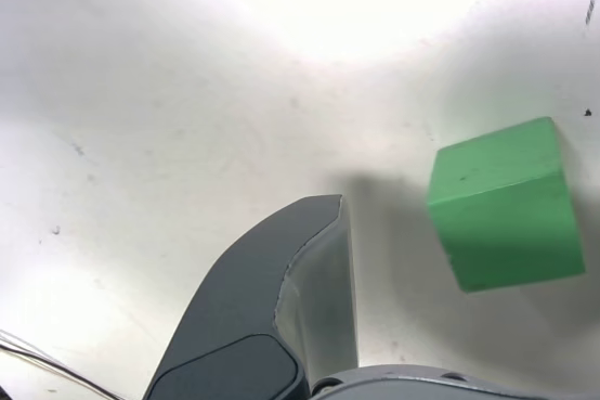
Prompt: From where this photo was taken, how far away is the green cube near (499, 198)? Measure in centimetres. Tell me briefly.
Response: The green cube near (499, 198) has a depth from the camera of 12.2 centimetres.

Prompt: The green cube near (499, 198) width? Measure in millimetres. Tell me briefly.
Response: A gripper closing on the green cube near (499, 198) needs an opening of about 38 millimetres.

